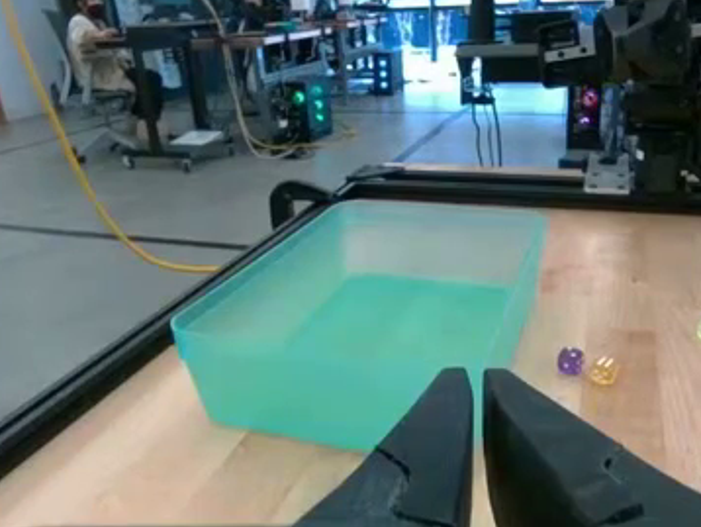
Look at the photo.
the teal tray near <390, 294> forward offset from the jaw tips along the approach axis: 0.41 meters.
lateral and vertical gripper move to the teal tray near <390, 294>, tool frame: Left by 0.03 meters / down by 0.14 meters.
